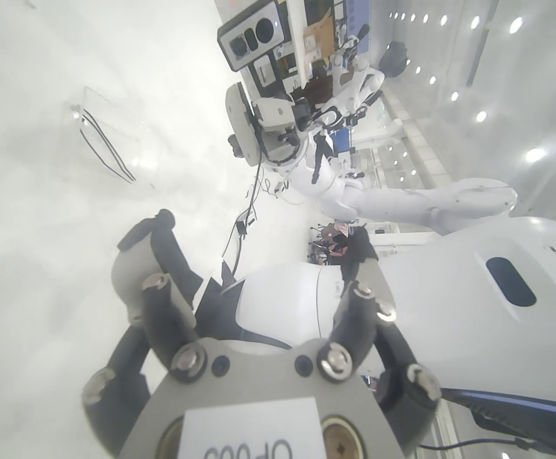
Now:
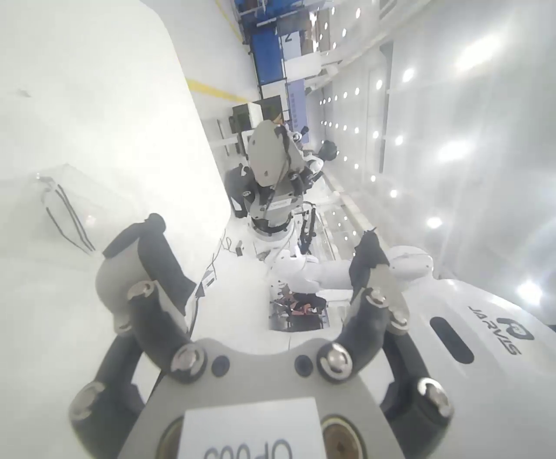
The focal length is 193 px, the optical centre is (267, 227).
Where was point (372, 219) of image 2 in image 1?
[443, 153]
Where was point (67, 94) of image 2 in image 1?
[71, 1]
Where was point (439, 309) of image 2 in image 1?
[505, 249]
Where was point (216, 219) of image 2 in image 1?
hidden
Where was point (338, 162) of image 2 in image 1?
[406, 76]
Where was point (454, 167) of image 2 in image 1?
out of view
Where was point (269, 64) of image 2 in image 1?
out of view
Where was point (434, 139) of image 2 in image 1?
out of view
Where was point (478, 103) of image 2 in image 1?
out of view
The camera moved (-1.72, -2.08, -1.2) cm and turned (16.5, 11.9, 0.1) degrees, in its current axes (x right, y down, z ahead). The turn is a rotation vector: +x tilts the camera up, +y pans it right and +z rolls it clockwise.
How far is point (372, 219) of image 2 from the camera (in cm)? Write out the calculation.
Same point in image 1: (443, 153)
Lens distortion: small
Without the rotation = (443, 153) rotated by (-16.5, -11.9, -0.1) degrees = (373, 218)
Shift in x = 373 - 372 = 1 px, too small to triangulate
Depth by eye: about 615.8 cm
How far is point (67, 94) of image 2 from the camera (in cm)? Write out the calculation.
Same point in image 1: (71, 1)
Lens distortion: small
Without the rotation = (71, 1) rotated by (-16.5, -11.9, -0.1) degrees = (43, 69)
Shift in y = 69 - 94 = -25 px
Pixels from centre = 69 - 227 = -158 px
Depth = (focal length * move down - pixels from centre * move ahead) / shift = (193 * (-2.08) - (-158) * (-1.2)) / (-25) = (-401.44 - 189.6) / (-25) = -591.04 / (-25) = 23.6 cm
